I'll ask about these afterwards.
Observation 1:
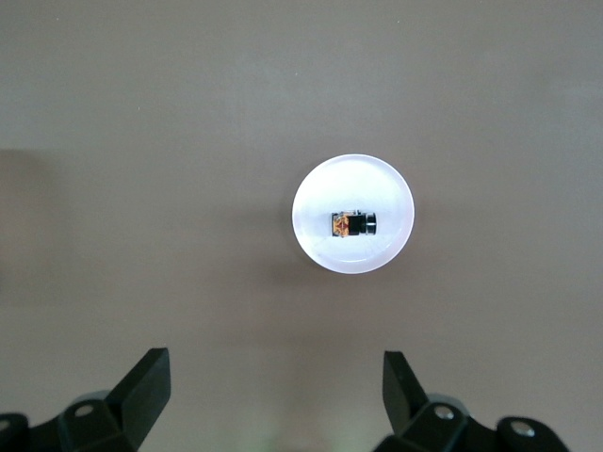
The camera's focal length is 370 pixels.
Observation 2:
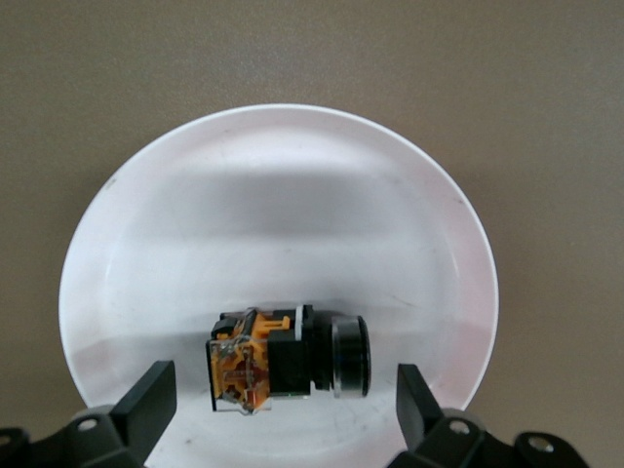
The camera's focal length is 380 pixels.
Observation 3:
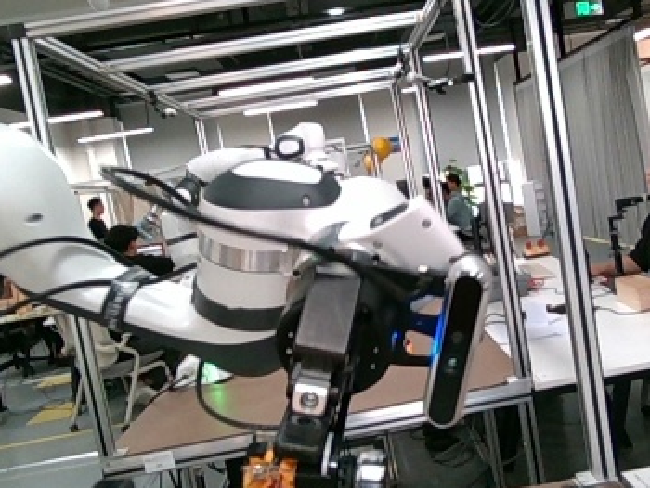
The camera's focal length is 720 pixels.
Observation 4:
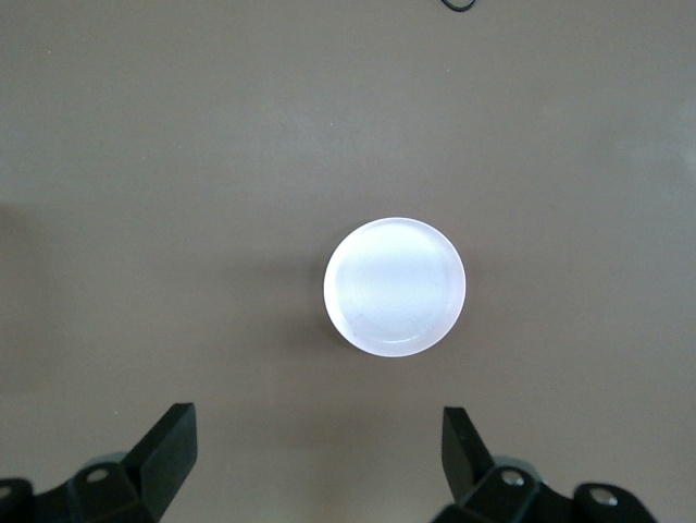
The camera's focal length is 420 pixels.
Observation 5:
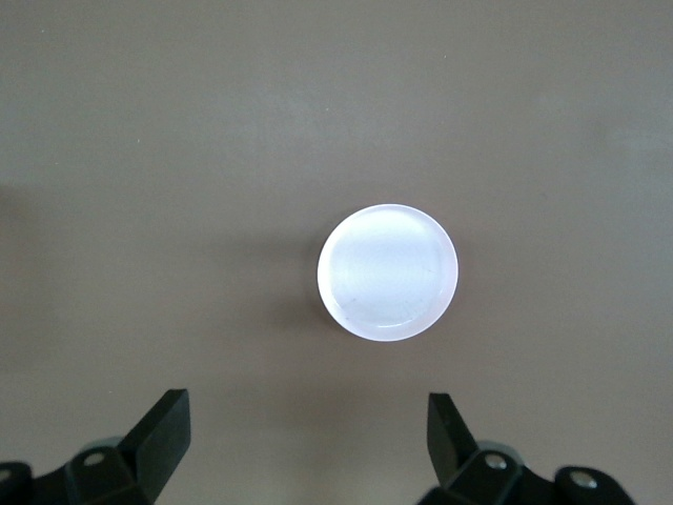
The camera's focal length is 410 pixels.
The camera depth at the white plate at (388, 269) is 55.1cm.
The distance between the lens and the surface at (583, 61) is 51.3cm.
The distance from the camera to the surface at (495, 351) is 58.1cm.
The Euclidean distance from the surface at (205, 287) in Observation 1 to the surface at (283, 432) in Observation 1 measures 30.7cm.
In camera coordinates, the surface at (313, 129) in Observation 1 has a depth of 54.8cm.
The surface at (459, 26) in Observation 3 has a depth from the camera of 189.4cm.
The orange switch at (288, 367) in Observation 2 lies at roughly 15.4cm from the camera.
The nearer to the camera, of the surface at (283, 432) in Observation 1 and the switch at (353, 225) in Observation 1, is the switch at (353, 225) in Observation 1.
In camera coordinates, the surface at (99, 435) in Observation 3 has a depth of 211.3cm.
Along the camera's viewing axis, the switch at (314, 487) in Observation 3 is 48.8cm out.
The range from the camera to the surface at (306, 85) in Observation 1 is 53.4cm.
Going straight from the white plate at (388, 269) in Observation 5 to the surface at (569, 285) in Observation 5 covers 25.8cm.
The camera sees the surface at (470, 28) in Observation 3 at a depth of 188.2cm.
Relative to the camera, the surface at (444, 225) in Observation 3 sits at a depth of 53.0cm.
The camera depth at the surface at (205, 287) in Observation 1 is 60.4cm.
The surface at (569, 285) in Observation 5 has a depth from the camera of 56.7cm.
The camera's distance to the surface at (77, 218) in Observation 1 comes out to 58.2cm.
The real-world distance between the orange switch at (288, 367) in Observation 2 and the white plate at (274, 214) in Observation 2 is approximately 6.4cm.
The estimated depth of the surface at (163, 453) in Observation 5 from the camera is 12.6cm.
